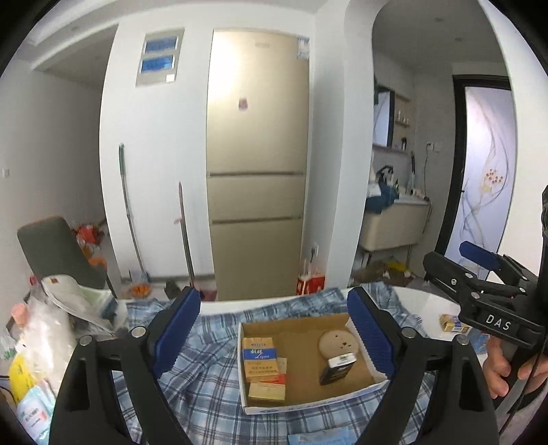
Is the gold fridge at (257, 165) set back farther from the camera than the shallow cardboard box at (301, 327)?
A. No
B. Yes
B. Yes

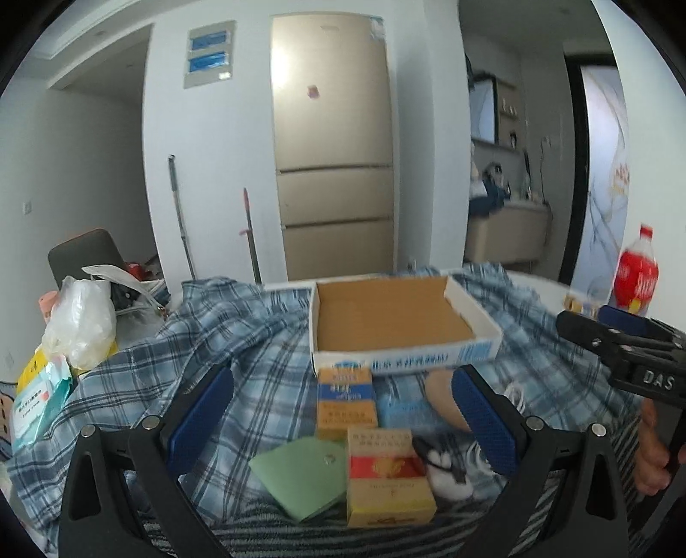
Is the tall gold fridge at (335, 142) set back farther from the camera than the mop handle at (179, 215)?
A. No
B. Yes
A. No

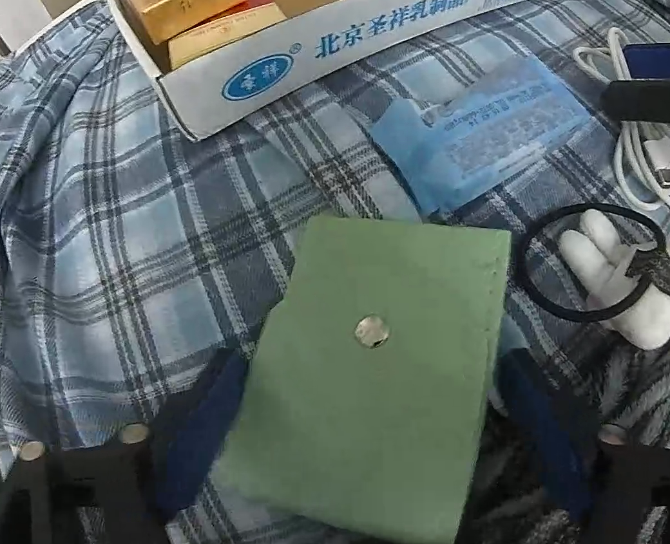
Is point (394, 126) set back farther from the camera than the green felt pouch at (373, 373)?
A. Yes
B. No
A. Yes

